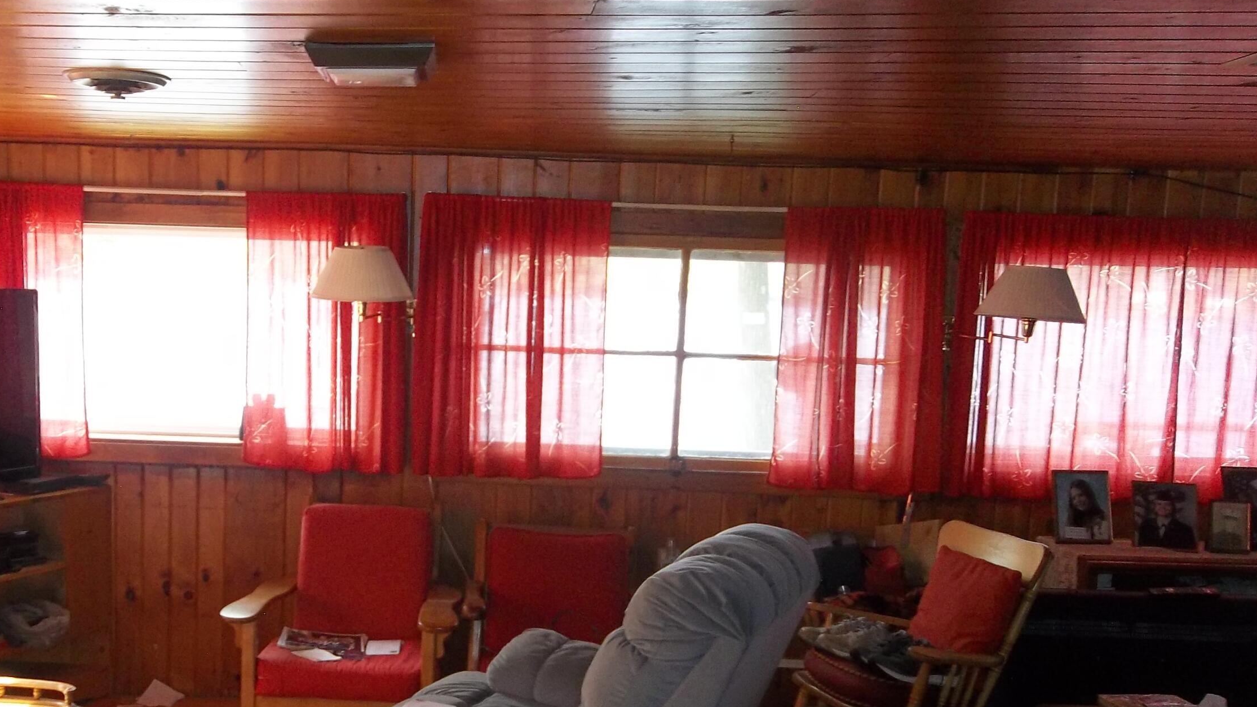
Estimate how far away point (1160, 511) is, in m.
4.757
